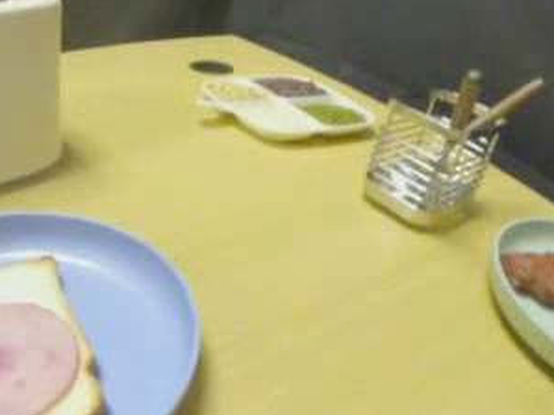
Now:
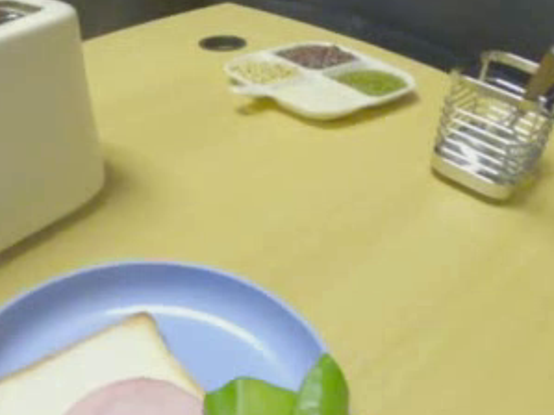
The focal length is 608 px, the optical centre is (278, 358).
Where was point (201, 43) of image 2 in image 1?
[191, 64]
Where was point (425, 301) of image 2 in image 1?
[318, 295]
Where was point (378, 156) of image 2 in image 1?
[318, 176]
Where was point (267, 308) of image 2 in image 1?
[157, 268]
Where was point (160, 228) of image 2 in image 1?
[98, 201]
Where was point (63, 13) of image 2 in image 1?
[49, 2]
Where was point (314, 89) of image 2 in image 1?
[274, 113]
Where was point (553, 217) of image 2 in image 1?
[470, 249]
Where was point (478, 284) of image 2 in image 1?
[376, 290]
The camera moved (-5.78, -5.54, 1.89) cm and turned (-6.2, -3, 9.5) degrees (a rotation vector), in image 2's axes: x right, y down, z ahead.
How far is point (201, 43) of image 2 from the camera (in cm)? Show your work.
In image 1: (191, 64)
Lens distortion: too large to triangulate
Depth by eye ≈ 63.0 cm
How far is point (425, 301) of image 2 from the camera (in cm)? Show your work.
In image 1: (318, 295)
Lens distortion: too large to triangulate
Depth by eye ≈ 37.8 cm
